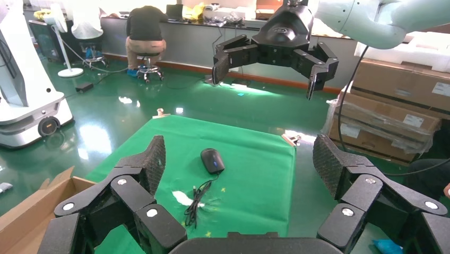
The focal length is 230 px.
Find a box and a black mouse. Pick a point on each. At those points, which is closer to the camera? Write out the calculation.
Box: pixel (32, 207), depth ≈ 52.0 cm
Black mouse: pixel (213, 160), depth ≈ 70.1 cm
Compare the depths: 52.0 < 70.1
Closer: box
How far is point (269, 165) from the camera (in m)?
0.73
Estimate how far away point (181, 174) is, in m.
0.68
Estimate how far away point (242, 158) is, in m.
0.75
